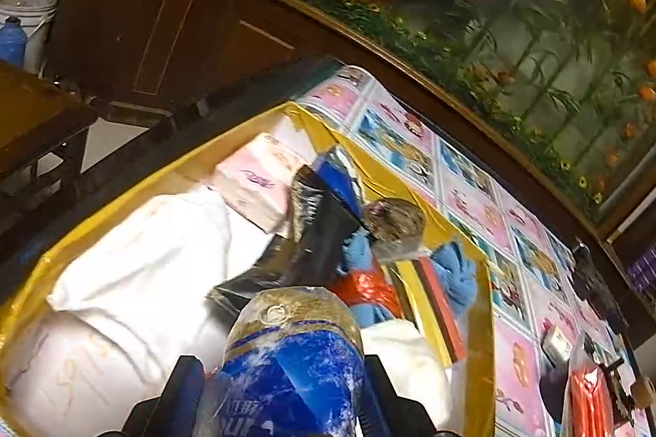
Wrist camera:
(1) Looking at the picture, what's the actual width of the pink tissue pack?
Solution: I'd estimate 48 mm.
